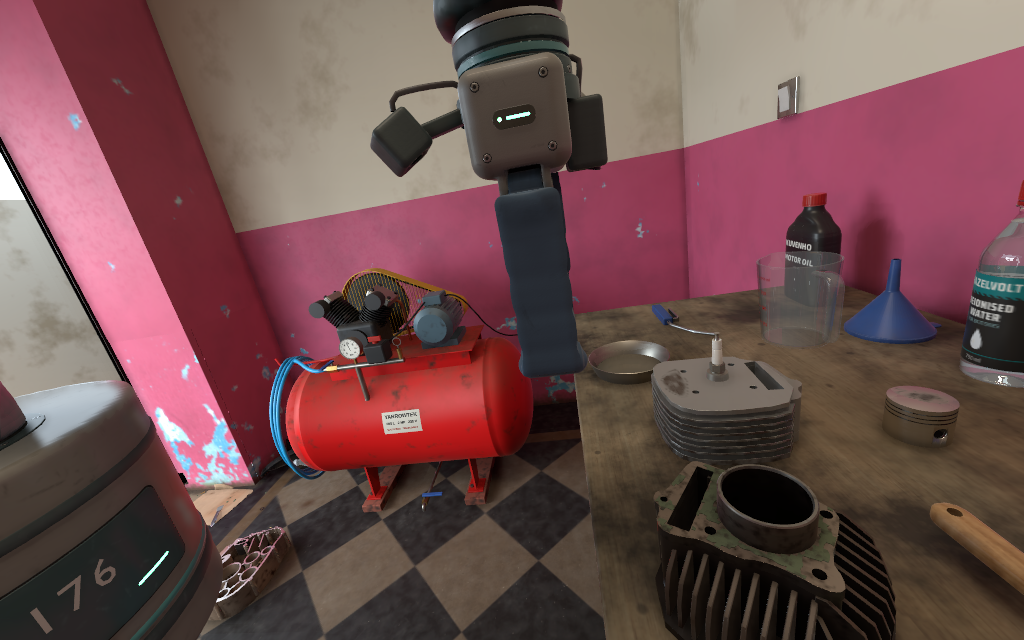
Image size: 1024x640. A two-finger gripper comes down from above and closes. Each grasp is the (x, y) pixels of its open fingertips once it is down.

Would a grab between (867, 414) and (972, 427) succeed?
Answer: Yes

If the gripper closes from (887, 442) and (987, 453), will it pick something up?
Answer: No

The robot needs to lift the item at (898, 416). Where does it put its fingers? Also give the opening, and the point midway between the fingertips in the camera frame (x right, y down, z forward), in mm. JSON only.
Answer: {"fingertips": [[870, 410], [970, 431]], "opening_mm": 77, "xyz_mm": [450, 112, 433]}

